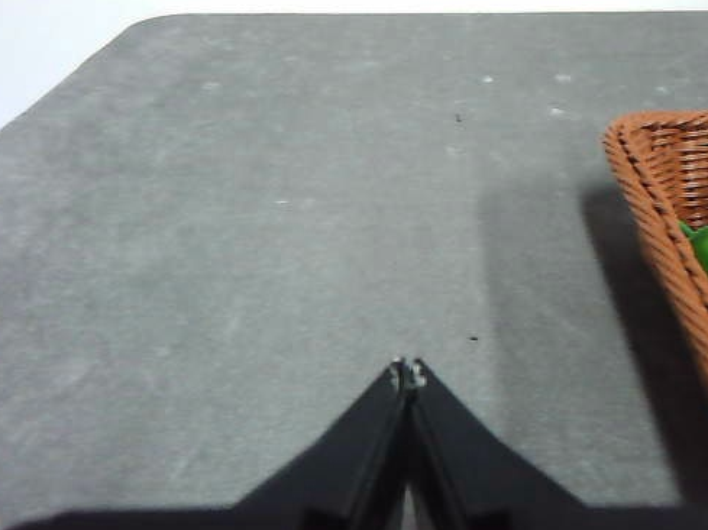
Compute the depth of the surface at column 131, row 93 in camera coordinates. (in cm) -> around 55.6 cm
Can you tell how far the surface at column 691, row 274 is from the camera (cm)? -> around 23.1 cm
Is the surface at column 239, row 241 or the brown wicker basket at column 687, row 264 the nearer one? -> the brown wicker basket at column 687, row 264
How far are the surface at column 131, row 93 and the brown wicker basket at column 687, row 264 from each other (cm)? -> around 46.5 cm
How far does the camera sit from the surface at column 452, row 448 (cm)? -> around 9.3 cm
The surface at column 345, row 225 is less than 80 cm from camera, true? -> yes
